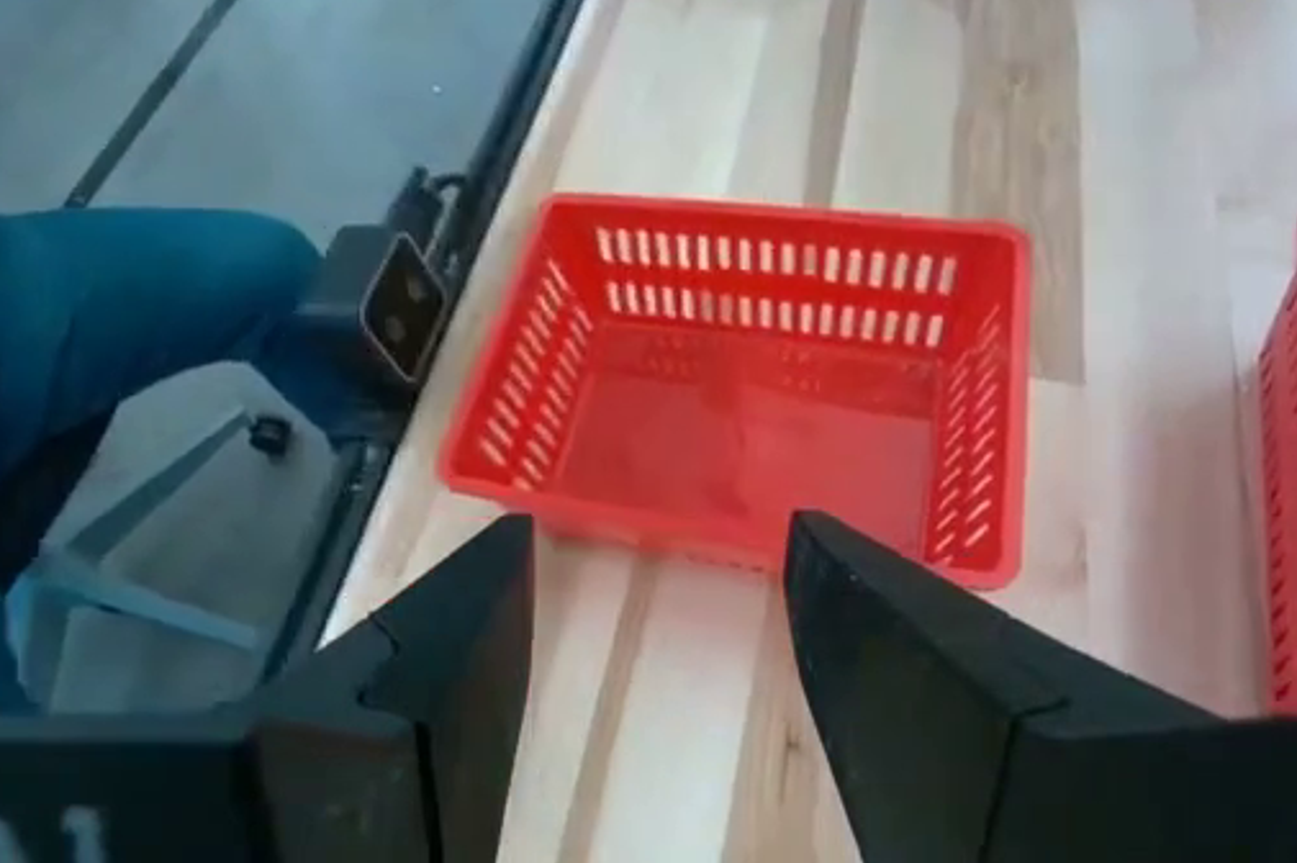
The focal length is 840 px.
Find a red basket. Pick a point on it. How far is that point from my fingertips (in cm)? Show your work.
Where the fingertips would meet: at (658, 554), depth ~ 10.9 cm
Red basket: at (753, 366), depth ~ 29.4 cm
Forward = object depth - fingertip depth = 29.4 - 10.9 = 18.5 cm
Right of the fingertips ~ 5.1 cm
Down from the fingertips ~ -3.4 cm
Distance = sqrt(forward**2 + right**2 + down**2) = sqrt(18.5**2 + 5.1**2 + (-3.4)**2) = 19.5 cm
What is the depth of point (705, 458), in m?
0.28
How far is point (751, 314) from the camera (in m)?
0.30
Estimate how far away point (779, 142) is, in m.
0.35
